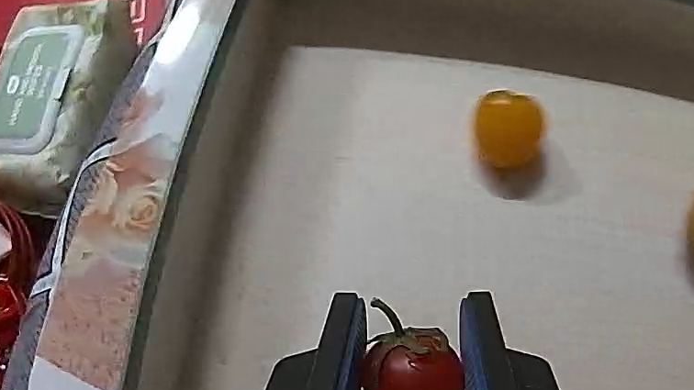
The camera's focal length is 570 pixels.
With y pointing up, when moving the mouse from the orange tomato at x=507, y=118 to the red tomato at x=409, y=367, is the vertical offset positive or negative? Negative
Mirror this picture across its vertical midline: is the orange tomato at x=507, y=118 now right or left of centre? Left
